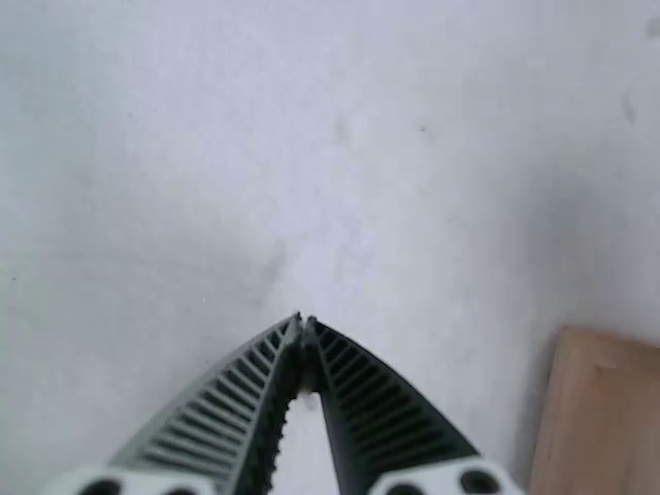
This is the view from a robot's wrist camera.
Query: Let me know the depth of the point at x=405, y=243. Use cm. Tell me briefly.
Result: Its depth is about 14.8 cm.
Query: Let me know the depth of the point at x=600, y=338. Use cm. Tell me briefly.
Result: Its depth is about 14.2 cm.
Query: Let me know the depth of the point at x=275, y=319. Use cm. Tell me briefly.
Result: Its depth is about 14.7 cm.
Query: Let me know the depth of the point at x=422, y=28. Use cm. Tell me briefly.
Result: Its depth is about 14.8 cm.
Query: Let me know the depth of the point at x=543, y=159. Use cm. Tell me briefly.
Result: Its depth is about 14.8 cm.
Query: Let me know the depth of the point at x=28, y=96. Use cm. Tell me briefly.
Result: Its depth is about 14.8 cm.
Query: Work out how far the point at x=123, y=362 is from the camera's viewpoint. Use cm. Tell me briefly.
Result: It's 14.8 cm away.
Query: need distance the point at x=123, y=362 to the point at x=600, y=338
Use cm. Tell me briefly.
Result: They're about 14.7 cm apart.
